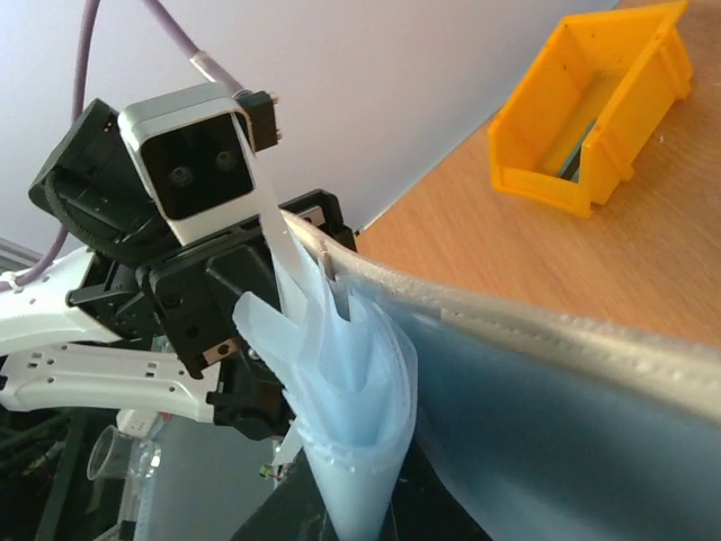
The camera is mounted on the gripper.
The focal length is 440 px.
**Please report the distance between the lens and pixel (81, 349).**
16.7 inches

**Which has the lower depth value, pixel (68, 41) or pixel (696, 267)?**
Pixel (696, 267)

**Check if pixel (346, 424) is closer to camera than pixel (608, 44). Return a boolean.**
True

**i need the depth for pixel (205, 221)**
7.4 inches

